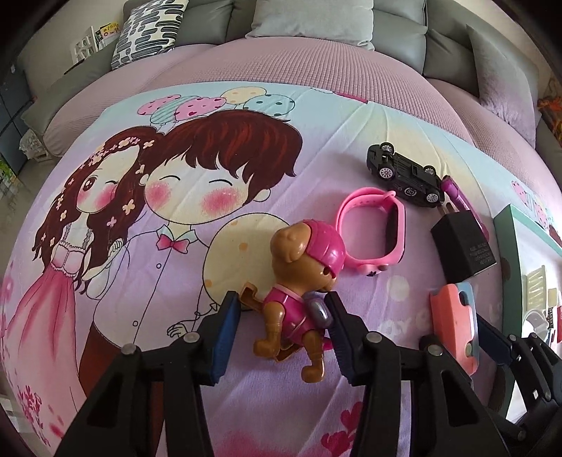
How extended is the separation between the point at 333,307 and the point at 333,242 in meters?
0.032

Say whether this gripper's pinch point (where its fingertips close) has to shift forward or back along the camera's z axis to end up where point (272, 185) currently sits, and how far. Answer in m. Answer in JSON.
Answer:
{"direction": "forward", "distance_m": 0.024}

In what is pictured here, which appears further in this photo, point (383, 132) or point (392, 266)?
point (383, 132)

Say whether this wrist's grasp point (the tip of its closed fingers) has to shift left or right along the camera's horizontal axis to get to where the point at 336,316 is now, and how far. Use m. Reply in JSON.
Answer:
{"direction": "right", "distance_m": 0.027}

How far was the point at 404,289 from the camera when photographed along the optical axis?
0.409 ft

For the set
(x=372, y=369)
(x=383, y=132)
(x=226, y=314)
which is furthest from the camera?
(x=383, y=132)

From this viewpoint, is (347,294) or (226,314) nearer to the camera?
(226,314)

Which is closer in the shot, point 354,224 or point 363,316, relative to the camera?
point 363,316

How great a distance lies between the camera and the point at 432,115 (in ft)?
0.853

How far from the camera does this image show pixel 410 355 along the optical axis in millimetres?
66

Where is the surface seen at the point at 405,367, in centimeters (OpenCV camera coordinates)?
(4.7, 4.7, 6.2)

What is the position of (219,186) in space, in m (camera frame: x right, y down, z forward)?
(-0.046, -0.042, 0.154)

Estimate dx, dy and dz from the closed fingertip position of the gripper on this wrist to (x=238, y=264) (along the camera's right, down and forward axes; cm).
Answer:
(-2.5, -2.1, 0.1)

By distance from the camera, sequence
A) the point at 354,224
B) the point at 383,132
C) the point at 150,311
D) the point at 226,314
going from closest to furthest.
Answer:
the point at 226,314, the point at 150,311, the point at 354,224, the point at 383,132

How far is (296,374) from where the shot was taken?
0.339 ft

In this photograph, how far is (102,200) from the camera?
0.489 feet

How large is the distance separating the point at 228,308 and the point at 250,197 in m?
0.082

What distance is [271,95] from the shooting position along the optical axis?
0.731 feet

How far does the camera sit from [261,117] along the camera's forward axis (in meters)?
0.193

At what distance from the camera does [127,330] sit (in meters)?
0.108

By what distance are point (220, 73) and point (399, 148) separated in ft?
1.103

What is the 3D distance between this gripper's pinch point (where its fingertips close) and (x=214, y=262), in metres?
0.047

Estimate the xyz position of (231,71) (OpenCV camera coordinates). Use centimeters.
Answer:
(-8.9, -31.1, 29.7)

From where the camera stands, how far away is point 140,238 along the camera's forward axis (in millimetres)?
137

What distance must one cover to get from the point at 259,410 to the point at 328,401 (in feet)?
0.129

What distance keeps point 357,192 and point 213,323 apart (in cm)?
11.8
